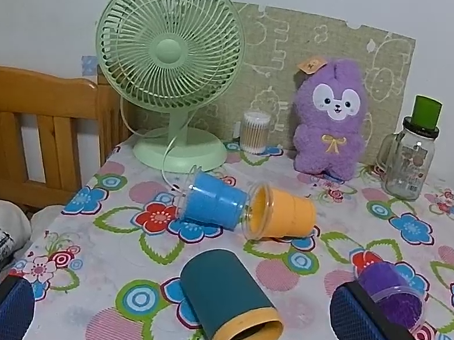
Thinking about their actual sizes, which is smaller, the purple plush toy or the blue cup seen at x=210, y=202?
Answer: blue cup
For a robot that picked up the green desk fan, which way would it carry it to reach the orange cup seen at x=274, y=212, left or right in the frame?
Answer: right
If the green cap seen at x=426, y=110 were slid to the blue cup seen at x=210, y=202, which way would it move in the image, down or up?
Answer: down
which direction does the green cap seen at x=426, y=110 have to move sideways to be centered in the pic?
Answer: left
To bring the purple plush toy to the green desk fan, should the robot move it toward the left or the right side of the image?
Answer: left
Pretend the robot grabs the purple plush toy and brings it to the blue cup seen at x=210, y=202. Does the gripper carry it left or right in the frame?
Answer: left
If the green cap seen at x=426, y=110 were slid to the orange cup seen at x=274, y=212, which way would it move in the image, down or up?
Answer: down
